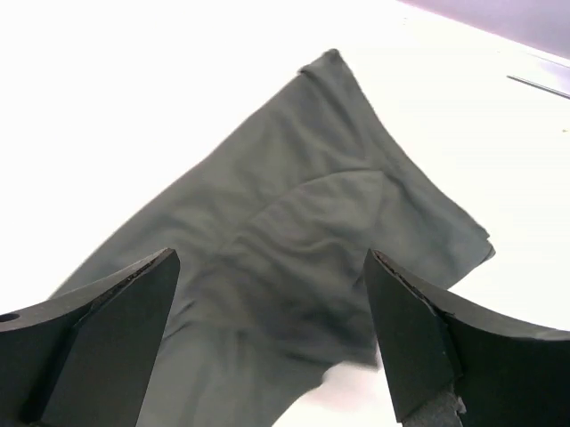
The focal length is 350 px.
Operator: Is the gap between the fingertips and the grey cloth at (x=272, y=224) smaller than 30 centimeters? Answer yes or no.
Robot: Yes
